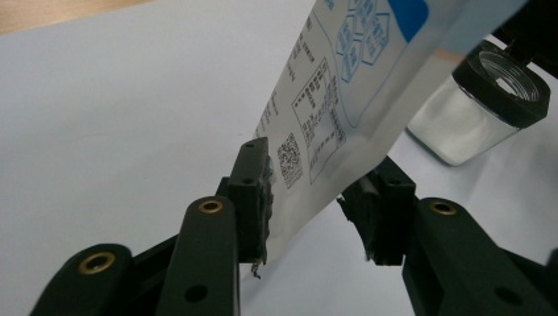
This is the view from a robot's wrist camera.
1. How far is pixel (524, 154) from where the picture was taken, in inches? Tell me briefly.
The distance from the camera to pixel (524, 154) is 12.8 inches.
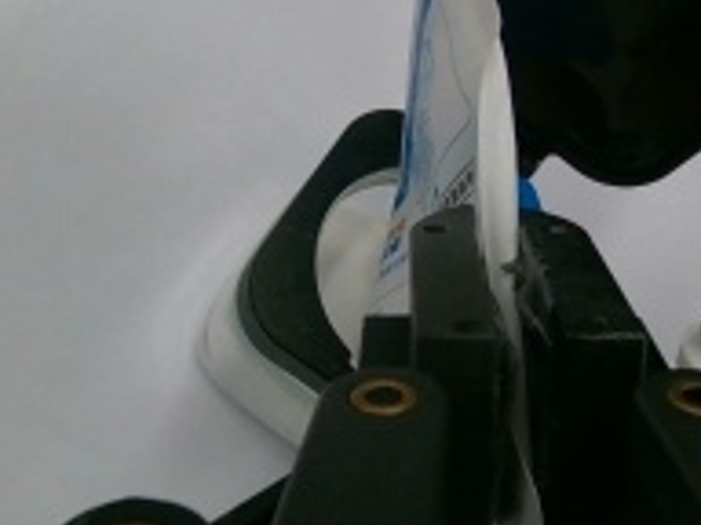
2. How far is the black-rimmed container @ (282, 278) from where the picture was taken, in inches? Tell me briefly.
The distance from the camera to the black-rimmed container @ (282, 278) is 7.2 inches.
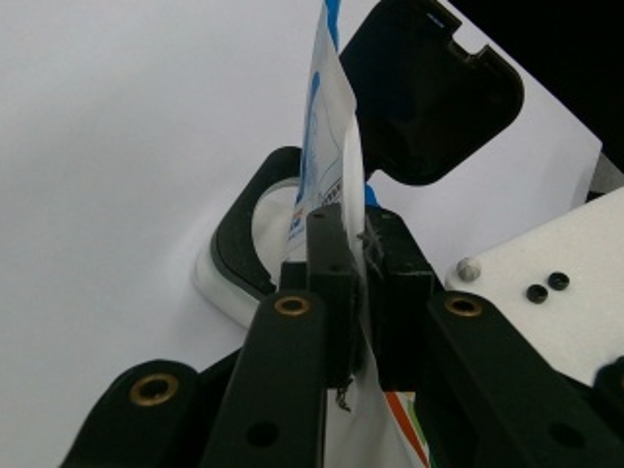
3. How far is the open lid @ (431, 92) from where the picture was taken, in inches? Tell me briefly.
The distance from the camera to the open lid @ (431, 92) is 7.0 inches.
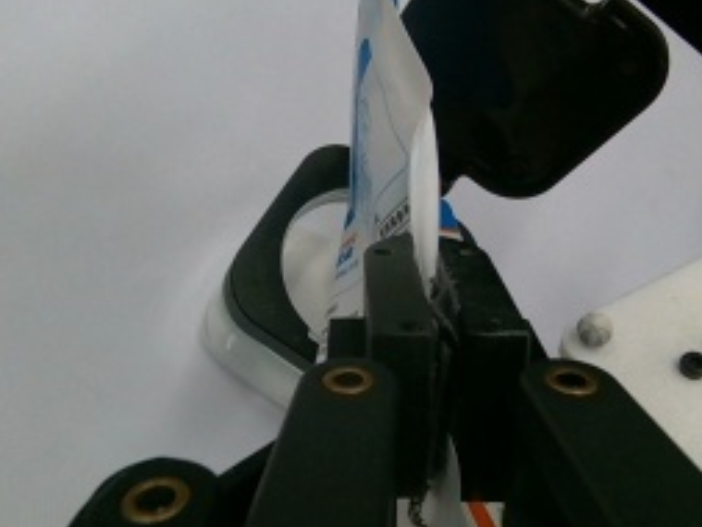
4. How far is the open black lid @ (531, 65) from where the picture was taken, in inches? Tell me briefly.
The distance from the camera to the open black lid @ (531, 65) is 7.0 inches.
